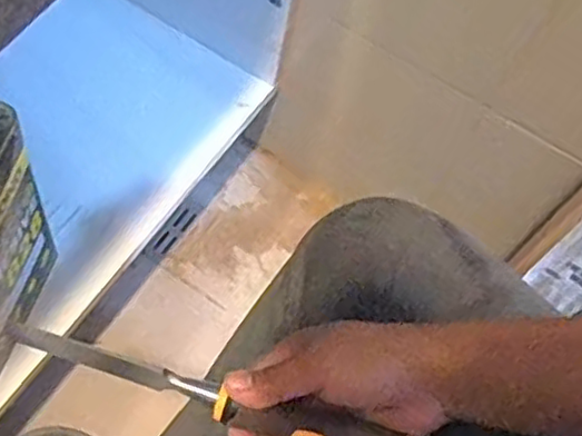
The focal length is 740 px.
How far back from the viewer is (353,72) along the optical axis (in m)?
0.84

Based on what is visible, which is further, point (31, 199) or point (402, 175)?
point (402, 175)

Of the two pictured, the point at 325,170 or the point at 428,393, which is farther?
the point at 325,170

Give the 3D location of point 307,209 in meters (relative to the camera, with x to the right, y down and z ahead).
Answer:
(0.022, -0.011, 1.040)

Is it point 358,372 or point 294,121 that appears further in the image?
point 294,121

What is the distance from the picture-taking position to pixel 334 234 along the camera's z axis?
0.57 m

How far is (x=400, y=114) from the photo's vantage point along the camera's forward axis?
0.85 m

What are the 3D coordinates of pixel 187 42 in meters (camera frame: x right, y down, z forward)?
(-0.127, -0.212, 0.902)

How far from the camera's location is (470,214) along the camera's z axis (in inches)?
35.58

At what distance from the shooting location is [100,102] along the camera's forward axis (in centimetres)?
87.4

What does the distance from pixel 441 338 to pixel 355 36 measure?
44.9 cm

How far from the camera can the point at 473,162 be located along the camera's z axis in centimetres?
84.5

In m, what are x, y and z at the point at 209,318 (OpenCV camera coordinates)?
(-0.105, 0.130, 0.939)

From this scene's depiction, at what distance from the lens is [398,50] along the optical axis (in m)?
0.79

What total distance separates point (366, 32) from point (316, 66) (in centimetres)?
9.4

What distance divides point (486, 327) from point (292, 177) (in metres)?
0.65

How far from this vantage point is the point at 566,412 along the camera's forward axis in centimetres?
41.8

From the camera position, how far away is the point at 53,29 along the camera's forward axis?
2.843 ft

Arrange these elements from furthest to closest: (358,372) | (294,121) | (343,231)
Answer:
1. (294,121)
2. (343,231)
3. (358,372)

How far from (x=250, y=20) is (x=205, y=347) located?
395mm

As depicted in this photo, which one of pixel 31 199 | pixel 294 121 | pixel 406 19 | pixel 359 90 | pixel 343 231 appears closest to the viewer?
pixel 343 231

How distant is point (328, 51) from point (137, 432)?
1.657 feet

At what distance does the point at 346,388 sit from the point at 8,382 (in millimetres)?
440
